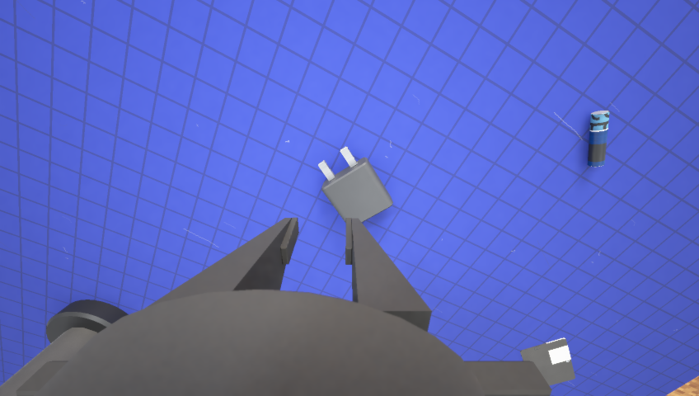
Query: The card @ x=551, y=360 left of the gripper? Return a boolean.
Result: False
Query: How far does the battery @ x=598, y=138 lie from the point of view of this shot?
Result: 199 millimeters
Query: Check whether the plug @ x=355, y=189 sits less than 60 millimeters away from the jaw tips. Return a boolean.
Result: False
